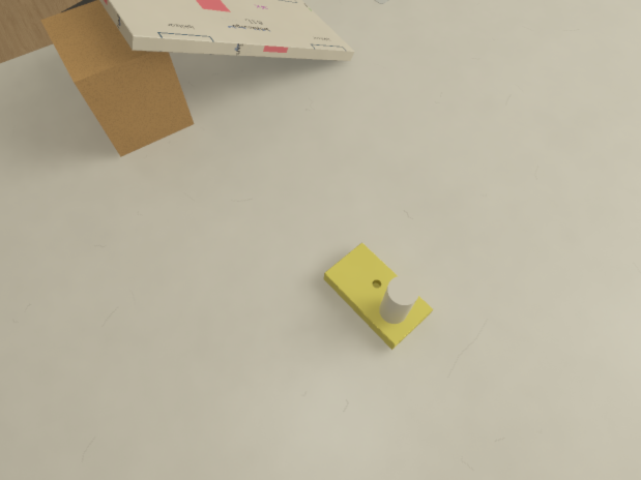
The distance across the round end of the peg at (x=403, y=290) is 0.019 m.
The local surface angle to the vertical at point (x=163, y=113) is 0°.
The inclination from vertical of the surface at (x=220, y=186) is 90°.
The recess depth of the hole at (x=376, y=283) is 0.006 m.
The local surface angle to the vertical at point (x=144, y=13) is 64°.
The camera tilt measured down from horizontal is 61°.
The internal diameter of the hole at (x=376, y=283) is 0.006 m.
